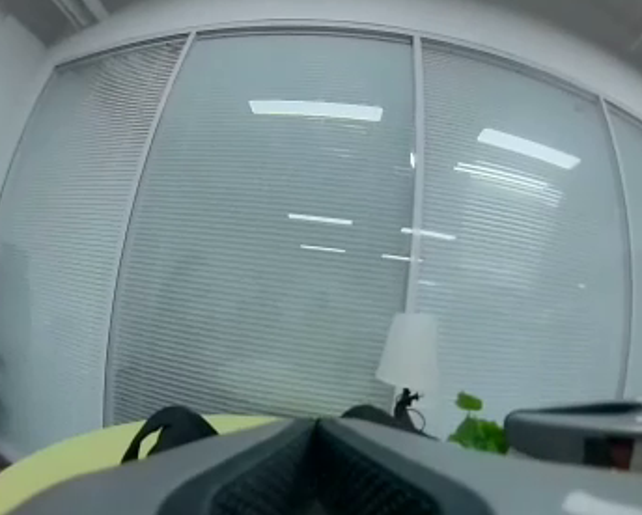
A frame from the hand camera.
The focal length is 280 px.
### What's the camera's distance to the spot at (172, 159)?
1.039 meters

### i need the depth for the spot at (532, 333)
0.905 meters

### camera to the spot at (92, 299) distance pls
0.921 meters

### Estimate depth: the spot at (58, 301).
0.923 meters

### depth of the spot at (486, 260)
0.956 meters

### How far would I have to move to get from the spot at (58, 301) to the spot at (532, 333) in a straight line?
1.930 meters

